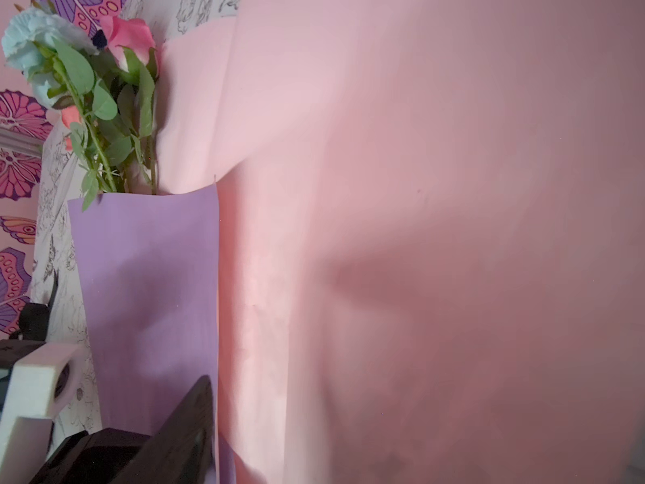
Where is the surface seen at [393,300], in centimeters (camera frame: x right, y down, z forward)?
(3.3, 2.6, 13.7)

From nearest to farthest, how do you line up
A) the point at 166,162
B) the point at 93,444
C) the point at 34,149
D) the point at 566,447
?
the point at 566,447 → the point at 93,444 → the point at 166,162 → the point at 34,149

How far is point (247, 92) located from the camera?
202mm

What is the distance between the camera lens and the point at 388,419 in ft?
0.27

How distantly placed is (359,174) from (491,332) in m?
0.09

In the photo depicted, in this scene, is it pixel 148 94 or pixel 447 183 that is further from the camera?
pixel 148 94

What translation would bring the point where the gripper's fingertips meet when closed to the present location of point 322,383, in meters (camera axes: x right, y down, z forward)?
(0.012, 0.024, 0.057)

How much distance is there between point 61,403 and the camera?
0.14 metres

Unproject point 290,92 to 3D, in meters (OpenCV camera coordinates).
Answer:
(-0.022, -0.094, 0.179)

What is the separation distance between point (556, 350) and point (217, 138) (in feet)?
0.76

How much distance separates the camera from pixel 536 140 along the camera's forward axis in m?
0.12

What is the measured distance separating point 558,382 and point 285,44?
22.0 centimetres

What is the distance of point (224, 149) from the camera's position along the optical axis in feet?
0.69

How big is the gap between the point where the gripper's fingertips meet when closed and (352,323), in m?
0.06

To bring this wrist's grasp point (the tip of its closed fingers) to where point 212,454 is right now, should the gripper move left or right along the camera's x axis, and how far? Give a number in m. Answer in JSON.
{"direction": "left", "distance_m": 0.063}

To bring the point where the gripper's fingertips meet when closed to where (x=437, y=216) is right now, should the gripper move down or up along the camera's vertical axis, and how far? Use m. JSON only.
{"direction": "up", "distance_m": 0.059}

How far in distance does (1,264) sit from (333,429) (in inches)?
32.48

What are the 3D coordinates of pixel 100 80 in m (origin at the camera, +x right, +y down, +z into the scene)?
(-0.225, -0.153, 0.246)

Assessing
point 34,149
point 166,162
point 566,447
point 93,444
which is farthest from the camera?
point 34,149

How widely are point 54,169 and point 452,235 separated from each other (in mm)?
746

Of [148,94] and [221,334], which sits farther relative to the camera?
[148,94]

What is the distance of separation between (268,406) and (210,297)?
0.08 m

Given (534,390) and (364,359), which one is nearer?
(534,390)

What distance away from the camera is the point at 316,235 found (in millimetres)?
160

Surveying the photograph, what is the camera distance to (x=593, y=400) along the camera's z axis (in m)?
0.10

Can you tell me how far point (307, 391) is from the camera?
15.5cm

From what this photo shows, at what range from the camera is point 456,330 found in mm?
123
